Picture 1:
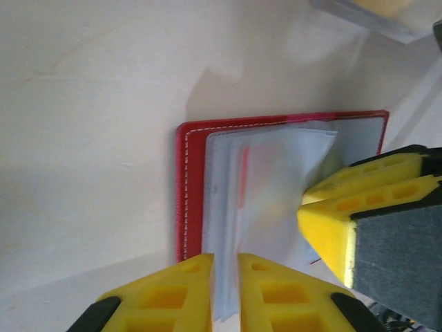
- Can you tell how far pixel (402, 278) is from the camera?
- 0.109 meters
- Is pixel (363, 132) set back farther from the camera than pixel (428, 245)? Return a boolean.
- true
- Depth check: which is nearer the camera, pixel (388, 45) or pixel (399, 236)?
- pixel (399, 236)
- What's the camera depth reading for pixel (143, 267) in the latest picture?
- 0.114 meters
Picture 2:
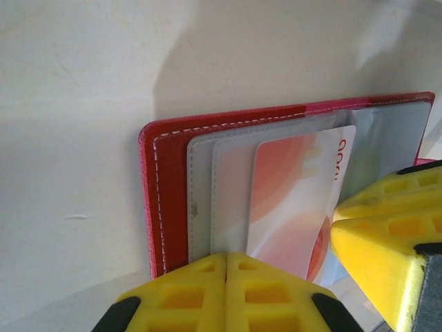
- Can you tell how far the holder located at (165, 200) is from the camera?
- 0.074 meters
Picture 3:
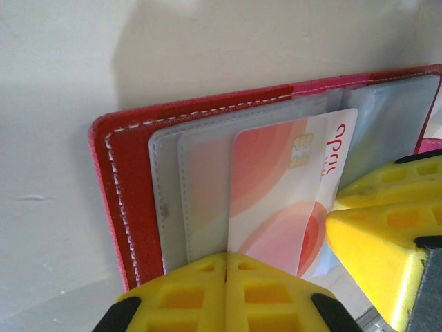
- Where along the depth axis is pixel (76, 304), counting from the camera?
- 0.077 meters
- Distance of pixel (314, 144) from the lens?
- 0.095 meters
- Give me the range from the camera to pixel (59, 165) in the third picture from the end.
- 0.084 meters
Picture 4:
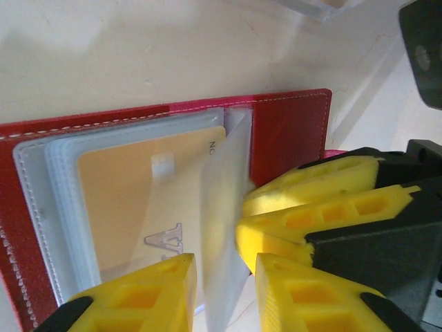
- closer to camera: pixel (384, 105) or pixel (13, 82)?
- pixel (13, 82)
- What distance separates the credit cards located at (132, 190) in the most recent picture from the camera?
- 0.087 meters
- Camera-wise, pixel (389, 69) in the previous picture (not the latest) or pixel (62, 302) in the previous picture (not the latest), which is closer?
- pixel (62, 302) in the previous picture (not the latest)
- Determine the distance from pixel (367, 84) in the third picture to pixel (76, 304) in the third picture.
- 0.125 meters
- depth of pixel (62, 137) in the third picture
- 0.058 meters
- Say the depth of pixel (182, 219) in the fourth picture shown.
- 0.104 meters
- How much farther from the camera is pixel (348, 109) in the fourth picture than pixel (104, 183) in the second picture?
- 0.117 meters
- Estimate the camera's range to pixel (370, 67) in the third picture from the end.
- 0.112 meters
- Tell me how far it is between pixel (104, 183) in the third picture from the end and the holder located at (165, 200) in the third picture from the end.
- 0.016 meters
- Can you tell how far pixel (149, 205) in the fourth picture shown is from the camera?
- 0.093 meters
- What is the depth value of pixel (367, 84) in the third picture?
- 0.105 meters
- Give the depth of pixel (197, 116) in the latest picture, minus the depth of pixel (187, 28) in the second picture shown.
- 0.030 meters
